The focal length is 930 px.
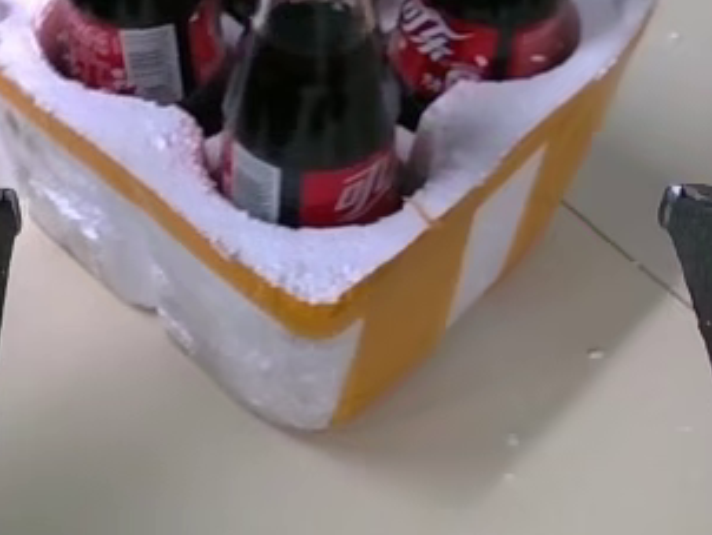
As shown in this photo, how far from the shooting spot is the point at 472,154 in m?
0.26

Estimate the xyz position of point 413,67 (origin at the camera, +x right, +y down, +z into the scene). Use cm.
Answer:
(1.7, -6.3, 29.1)

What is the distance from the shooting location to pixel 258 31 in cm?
21.9

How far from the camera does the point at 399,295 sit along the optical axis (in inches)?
10.32

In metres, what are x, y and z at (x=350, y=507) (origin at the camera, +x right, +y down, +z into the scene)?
(-0.003, 0.078, 0.318)

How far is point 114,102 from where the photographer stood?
26.1 centimetres

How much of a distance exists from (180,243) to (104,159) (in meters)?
0.03

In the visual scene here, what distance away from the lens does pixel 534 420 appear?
1.128 feet

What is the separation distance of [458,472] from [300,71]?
6.54 inches

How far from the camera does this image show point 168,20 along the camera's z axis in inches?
10.29

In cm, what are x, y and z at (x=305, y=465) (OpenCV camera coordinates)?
(-1.8, 6.6, 32.4)

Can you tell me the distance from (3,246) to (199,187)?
0.16m

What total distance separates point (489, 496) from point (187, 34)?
18.1 cm

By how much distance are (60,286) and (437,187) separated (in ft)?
0.54

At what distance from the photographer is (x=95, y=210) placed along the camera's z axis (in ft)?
0.96

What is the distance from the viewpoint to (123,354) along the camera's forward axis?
13.18 inches

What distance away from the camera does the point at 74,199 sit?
0.977 ft
